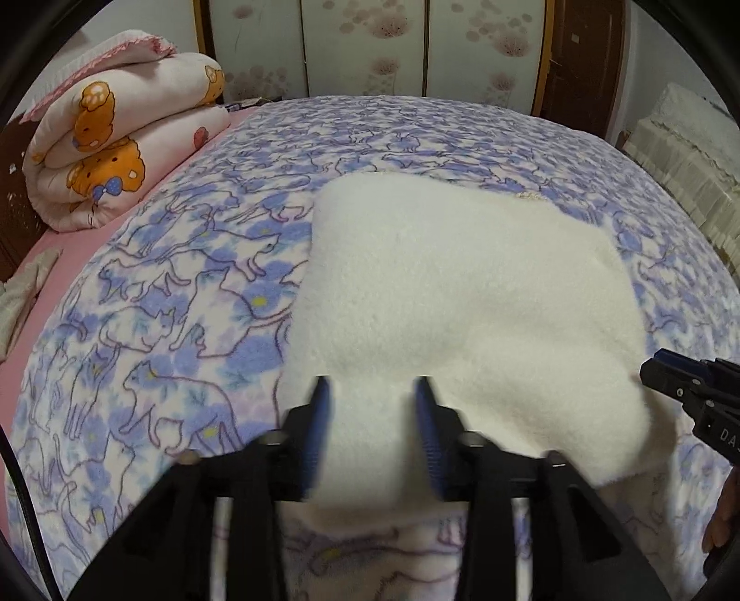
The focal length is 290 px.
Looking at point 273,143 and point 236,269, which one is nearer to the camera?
point 236,269

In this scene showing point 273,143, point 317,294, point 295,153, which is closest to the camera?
point 317,294

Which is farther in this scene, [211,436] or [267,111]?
[267,111]

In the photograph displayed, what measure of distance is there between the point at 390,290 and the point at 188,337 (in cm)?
19.3

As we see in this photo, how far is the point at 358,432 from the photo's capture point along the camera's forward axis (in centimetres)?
11.7

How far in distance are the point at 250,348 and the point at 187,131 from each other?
759 mm

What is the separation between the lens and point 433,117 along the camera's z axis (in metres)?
0.659

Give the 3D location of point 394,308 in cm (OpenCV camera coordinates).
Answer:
(1.3, -0.3, 14.7)

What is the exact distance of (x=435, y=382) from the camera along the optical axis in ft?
0.451

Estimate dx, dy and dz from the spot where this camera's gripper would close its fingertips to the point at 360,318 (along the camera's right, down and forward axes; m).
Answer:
(-0.004, -0.033, 0.013)

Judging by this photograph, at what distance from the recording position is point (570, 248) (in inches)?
7.79

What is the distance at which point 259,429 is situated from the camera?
0.177 metres

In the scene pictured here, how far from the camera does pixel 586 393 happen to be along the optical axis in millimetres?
125

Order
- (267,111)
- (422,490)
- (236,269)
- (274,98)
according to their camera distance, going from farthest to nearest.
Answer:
(274,98) → (267,111) → (236,269) → (422,490)

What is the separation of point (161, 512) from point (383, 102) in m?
1.063

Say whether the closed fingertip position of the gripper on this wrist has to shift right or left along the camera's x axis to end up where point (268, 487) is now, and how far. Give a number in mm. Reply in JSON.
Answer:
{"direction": "left", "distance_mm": 25}

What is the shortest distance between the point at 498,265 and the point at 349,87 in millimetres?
1759

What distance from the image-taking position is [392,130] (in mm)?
571

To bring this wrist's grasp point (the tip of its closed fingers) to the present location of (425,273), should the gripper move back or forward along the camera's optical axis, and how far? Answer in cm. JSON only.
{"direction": "forward", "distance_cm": 3.3}

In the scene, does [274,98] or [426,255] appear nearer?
[426,255]

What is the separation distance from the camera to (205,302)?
24.7cm

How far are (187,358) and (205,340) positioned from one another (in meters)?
0.024

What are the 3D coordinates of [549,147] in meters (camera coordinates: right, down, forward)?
(0.498, -0.460, 0.568)

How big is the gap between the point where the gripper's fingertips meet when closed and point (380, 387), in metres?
0.006

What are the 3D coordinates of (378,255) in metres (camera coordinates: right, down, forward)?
(0.006, -0.036, 0.171)

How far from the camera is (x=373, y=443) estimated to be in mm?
114
